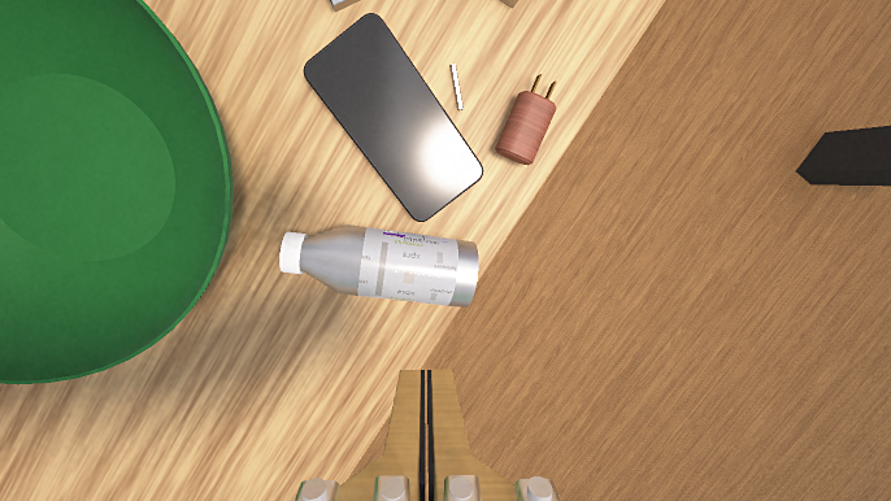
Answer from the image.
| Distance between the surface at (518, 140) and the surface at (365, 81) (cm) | 12 centimeters |
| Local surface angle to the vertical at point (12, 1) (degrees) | 51 deg |
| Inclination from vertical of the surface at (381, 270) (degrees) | 87 deg |
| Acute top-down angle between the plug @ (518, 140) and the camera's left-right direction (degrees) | 67 deg |
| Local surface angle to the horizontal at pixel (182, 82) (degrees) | 45 deg |
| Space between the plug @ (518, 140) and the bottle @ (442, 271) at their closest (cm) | 7 centimeters |
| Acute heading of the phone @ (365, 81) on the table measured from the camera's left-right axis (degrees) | 54 deg |
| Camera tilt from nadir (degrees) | 15 deg |
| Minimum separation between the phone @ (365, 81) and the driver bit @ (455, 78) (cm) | 1 centimeter |
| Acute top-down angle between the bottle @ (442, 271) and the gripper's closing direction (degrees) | 9 deg |
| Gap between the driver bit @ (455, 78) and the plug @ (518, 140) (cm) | 3 centimeters |
